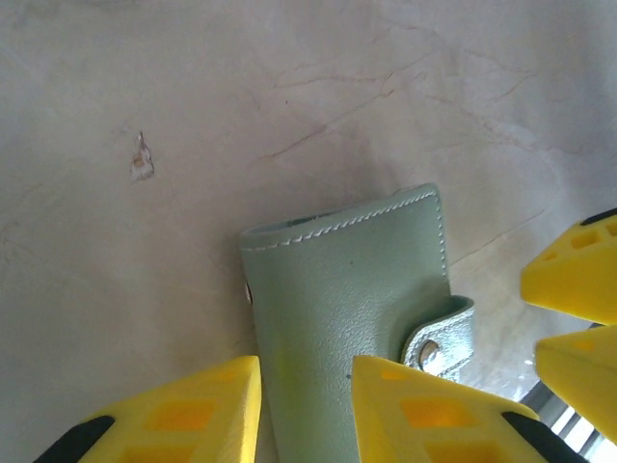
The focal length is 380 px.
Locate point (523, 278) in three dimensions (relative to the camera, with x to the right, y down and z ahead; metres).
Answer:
(0.092, 0.019, 0.157)

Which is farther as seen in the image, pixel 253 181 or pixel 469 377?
pixel 469 377

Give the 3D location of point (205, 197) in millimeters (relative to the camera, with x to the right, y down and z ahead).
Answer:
(-26, -9, 100)

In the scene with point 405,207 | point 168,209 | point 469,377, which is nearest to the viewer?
point 168,209

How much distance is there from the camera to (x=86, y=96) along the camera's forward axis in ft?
0.275

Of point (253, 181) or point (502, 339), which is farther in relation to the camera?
point (502, 339)

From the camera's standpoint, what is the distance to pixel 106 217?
0.088 meters

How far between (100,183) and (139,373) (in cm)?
4.7

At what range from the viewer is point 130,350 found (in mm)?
92

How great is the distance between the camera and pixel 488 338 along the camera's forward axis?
0.178 meters

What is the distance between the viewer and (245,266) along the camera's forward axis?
99 millimetres

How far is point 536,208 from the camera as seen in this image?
19.5 cm

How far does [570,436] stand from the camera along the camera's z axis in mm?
230

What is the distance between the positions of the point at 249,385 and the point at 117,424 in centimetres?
2.5

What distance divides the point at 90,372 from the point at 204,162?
0.058 meters

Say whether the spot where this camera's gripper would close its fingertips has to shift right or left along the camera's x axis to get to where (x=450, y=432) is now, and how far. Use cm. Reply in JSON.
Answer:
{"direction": "right", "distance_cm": 2.2}

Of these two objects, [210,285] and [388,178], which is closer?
[210,285]

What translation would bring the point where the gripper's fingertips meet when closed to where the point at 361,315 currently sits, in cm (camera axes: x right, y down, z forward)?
(1.6, -1.2, 1.5)

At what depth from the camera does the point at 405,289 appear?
0.387 feet

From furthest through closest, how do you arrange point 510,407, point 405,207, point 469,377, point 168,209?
point 469,377, point 405,207, point 168,209, point 510,407

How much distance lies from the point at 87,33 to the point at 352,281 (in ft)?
0.287

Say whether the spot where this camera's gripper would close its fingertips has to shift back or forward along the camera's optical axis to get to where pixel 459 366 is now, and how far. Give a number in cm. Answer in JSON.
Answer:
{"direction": "forward", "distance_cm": 3.8}

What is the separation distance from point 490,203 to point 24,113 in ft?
0.564

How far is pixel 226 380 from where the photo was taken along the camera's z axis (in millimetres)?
77

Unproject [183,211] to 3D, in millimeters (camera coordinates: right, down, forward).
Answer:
(-31, -5, 97)

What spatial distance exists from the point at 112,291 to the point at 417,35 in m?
0.134

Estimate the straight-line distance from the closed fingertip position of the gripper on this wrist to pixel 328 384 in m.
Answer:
0.013
